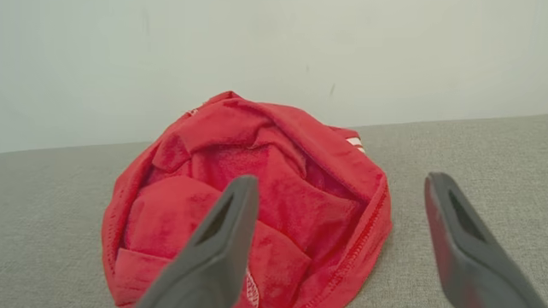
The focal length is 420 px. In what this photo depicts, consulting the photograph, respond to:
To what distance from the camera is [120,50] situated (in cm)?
73.2

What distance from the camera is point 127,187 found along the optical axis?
262 millimetres

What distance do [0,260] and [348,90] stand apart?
1.551ft

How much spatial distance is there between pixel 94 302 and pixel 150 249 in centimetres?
10.3

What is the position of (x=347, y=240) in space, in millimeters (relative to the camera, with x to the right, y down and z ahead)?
(47, 54, 258)

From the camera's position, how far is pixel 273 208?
0.811 feet

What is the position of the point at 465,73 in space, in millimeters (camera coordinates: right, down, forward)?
(283, -121, 587)

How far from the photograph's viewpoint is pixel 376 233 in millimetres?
252

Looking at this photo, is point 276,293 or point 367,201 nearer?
point 276,293

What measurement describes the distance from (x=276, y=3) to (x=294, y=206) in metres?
0.456

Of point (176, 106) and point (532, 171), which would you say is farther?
point (176, 106)

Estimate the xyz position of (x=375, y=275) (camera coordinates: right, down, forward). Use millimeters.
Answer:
(63, 76, 252)

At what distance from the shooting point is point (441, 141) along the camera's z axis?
0.401 m

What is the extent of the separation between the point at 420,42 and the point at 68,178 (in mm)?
474

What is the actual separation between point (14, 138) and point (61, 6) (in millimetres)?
286

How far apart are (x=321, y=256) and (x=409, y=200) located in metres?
0.102

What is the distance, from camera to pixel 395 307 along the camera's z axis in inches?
8.97

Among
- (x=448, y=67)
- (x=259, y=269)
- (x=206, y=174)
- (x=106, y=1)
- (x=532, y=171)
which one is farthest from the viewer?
(x=106, y=1)

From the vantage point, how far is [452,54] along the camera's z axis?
1.910 ft

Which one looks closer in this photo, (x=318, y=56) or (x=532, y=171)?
(x=532, y=171)

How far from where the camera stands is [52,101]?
2.660ft

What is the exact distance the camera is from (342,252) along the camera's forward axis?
0.835 feet

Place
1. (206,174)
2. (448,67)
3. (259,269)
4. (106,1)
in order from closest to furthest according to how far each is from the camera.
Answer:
(259,269)
(206,174)
(448,67)
(106,1)
